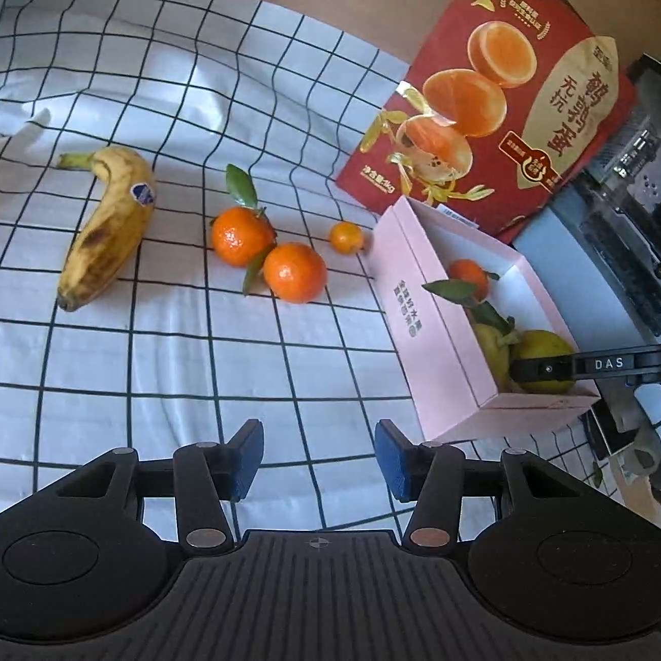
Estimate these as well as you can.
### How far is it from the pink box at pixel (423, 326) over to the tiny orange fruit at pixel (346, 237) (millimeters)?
106

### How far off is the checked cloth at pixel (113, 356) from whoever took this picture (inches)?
7.1

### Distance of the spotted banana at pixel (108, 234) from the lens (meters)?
0.184

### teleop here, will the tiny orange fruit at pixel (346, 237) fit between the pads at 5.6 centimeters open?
yes

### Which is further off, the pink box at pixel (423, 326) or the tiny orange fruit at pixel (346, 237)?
tiny orange fruit

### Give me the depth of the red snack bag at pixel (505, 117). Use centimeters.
31.2

